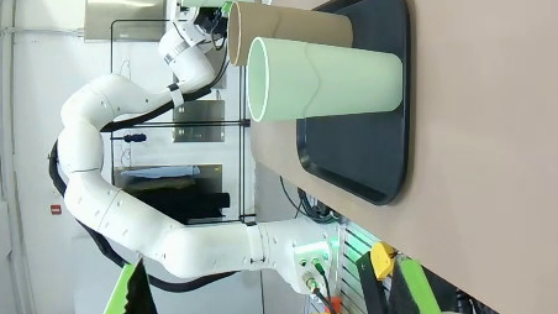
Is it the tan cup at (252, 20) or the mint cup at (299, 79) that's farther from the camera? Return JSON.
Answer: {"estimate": "tan cup"}
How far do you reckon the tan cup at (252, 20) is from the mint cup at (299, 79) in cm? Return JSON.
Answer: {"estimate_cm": 15.4}
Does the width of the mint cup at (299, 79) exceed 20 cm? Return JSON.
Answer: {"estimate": false}
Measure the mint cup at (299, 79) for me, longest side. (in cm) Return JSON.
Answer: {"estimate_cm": 17.1}
